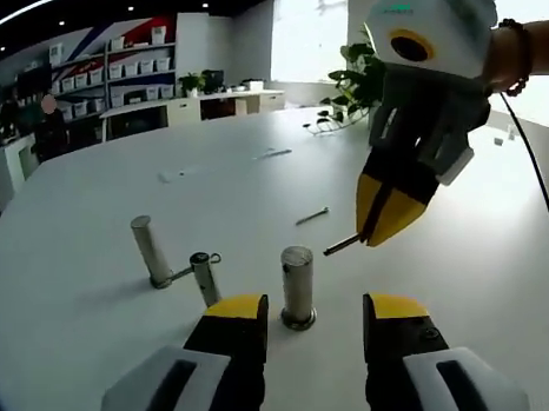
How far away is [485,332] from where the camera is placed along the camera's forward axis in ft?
0.418

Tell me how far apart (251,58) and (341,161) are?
16.200ft

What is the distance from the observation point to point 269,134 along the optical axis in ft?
2.355

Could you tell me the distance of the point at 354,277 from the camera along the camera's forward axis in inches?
8.40

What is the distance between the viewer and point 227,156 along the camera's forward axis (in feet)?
1.771

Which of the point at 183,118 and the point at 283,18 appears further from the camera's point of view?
the point at 283,18

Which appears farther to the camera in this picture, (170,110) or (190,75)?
(190,75)

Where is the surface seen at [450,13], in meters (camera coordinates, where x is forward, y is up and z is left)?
(0.070, 0.093, -0.082)

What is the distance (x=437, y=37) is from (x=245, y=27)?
222.81 inches

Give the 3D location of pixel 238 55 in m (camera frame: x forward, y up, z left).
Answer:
(4.777, 3.258, 0.898)

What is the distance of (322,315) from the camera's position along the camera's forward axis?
0.590ft

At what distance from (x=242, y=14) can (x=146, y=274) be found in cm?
591.3

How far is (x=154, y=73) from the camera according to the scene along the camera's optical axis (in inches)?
158.83

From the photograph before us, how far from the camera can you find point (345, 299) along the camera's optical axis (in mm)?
191

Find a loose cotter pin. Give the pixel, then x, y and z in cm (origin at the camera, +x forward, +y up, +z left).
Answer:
[312,214], at (31.5, -1.2, -4.8)

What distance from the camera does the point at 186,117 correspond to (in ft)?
8.538

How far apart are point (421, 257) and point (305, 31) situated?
13.305ft
